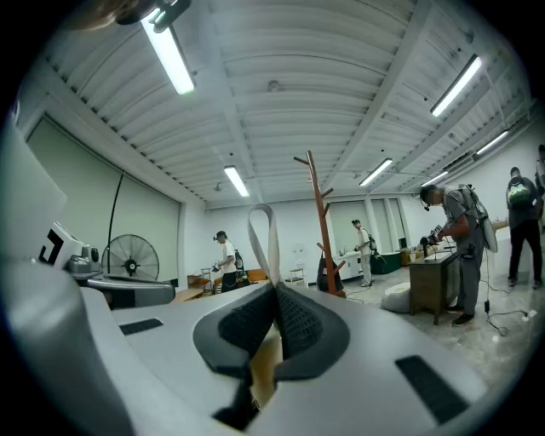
Query: How far does the camera sit from pixel column 368, row 155? (Unit: meters)
Result: 2.81 metres
Query: Can you estimate how far pixel column 157, row 192 is from pixel column 368, row 155? (Unit: meters)
Result: 5.70 metres
Query: depth of pixel column 338, row 132
(Unit: meters)
Result: 2.17 metres
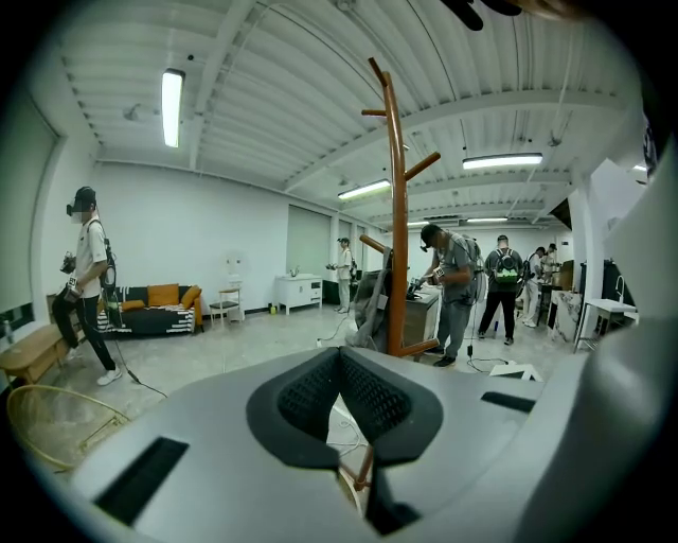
Query: How far does the camera sit from pixel column 224, row 217? (Unit: meters)
Result: 3.12 metres
Query: Can you estimate how far pixel column 284, row 220 is from pixel column 295, row 295? (Unit: meters)
Result: 2.18 metres
Query: depth of pixel column 361, row 138
(Unit: meters)
Result: 2.18 metres
